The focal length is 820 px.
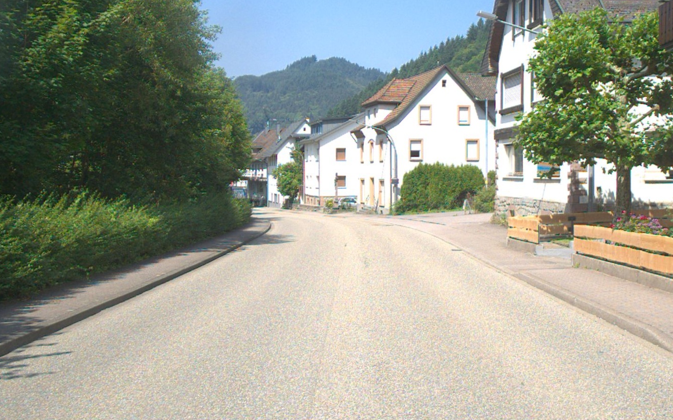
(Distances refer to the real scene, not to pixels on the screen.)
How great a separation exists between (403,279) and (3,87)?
30.9 feet

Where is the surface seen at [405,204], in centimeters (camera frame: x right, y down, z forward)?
(534, -40, 6321)

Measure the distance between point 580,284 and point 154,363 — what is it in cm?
812

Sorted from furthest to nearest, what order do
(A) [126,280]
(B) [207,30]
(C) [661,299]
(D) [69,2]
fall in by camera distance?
(B) [207,30], (D) [69,2], (A) [126,280], (C) [661,299]

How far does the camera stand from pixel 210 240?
94.2 feet

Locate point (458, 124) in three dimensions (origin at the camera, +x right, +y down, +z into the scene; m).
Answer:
(10.28, -6.84, 68.58)

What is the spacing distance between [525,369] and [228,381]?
2.70 metres

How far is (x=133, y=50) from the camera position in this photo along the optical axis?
25271mm

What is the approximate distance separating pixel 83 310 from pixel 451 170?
5358cm

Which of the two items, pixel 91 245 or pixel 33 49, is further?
pixel 33 49

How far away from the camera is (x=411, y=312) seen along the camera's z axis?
36.6 ft

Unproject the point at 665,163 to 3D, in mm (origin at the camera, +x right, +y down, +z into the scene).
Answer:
(9324, -1243, 22733)

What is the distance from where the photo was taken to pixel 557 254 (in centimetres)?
2093

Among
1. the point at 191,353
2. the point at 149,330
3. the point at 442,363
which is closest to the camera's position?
the point at 442,363

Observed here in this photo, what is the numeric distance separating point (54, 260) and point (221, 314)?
425 centimetres

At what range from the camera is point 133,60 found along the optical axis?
2638 centimetres

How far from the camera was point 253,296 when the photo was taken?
43.6 feet

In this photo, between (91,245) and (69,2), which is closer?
(91,245)

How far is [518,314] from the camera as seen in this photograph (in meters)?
11.0

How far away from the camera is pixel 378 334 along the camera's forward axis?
9213mm

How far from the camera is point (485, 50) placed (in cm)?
3641

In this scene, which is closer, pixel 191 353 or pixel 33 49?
pixel 191 353

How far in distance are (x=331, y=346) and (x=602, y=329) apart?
3.54 metres
